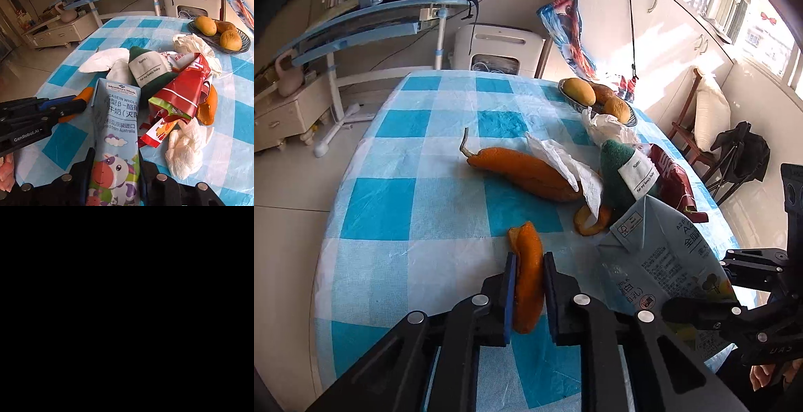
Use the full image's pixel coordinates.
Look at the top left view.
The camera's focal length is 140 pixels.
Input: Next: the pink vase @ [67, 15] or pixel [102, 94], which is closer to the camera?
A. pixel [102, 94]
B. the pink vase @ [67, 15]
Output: A
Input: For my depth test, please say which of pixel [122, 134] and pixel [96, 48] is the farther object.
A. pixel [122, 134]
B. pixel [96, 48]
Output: B
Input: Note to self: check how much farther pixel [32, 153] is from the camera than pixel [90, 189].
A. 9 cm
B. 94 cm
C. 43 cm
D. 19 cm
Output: A
